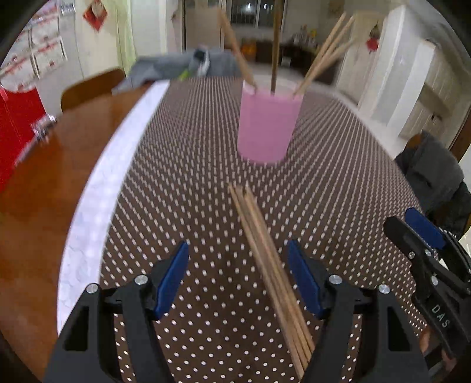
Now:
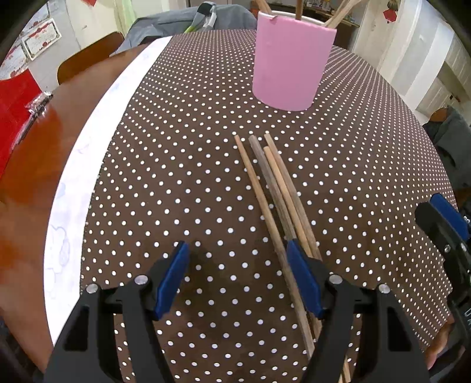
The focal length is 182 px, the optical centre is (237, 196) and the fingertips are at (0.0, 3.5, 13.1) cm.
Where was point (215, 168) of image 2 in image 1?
[209, 212]
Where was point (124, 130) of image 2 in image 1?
[134, 173]
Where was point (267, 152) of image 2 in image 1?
[247, 199]
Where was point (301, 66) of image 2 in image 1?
[273, 128]
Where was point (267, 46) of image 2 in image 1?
[249, 115]
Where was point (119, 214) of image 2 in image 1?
[134, 242]
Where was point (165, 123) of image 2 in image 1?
[168, 171]
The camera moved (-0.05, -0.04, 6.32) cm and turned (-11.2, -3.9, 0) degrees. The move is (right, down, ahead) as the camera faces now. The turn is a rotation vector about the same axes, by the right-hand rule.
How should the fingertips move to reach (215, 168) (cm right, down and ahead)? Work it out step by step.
In image 1: (209, 212)
Lens distortion: small
Corrected for the turn = (209, 212) rotated by (11.2, 3.9, 0) degrees = (222, 176)
Parallax in y = 176 − 168 = 8 px, too small to triangulate
Depth by eye ≈ 16.7 cm
Right of the camera = (x − centre x) × depth ÷ focal length = (215 − 237) × 16.7 ÷ 182 = -2.0 cm
Down from the camera = (y − centre y) × depth ÷ focal length = (168 − 196) × 16.7 ÷ 182 = -2.6 cm
From the fingertips = (right, down, depth) − fingertips = (-2.0, -2.6, 16.7) − (0.0, 3.5, 13.1) = (-2.0, -6.1, 3.6) cm
Would closing now pinch that exact spot? no
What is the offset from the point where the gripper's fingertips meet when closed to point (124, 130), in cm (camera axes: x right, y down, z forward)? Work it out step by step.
In image 1: (134, 173)
Lens distortion: too large to triangulate
Depth by eye ≈ 19.1 cm
Right of the camera ≈ -14.6 cm
Down from the camera ≈ -8.6 cm
From the fingertips = (right, down, depth) − fingertips = (-14.6, -8.6, 19.1) − (0.0, 3.5, 13.1) = (-14.6, -12.1, 6.0) cm
Would closing now pinch that exact spot? no
